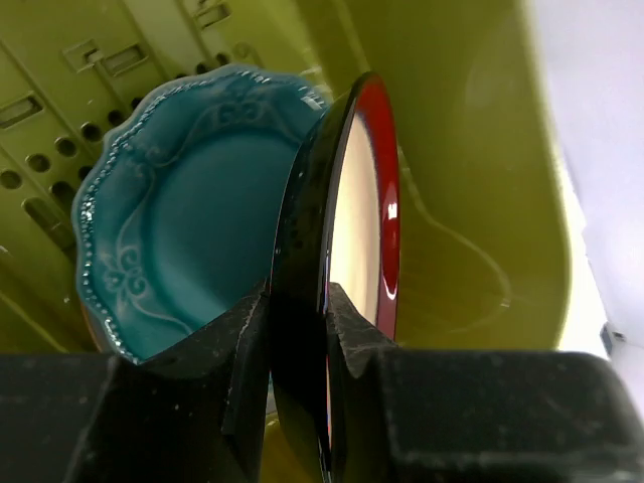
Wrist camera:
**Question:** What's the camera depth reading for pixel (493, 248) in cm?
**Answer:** Roughly 29.3 centimetres

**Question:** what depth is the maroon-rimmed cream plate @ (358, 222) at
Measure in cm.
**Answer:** Roughly 22.7 centimetres

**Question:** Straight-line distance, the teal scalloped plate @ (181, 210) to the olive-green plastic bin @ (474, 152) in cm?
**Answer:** Roughly 18.7 centimetres

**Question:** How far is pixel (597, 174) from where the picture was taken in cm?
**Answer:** Roughly 59.5 centimetres

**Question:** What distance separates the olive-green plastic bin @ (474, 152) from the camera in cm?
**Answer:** Roughly 25.5 centimetres

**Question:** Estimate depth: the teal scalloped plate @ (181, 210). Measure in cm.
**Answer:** Roughly 22.6 centimetres

